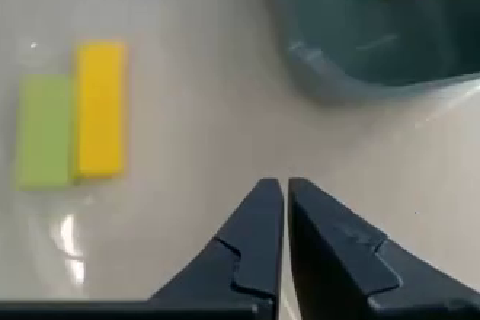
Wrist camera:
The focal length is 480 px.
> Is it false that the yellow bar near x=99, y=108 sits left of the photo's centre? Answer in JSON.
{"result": "no"}
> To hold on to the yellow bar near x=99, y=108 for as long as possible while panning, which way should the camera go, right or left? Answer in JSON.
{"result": "left"}
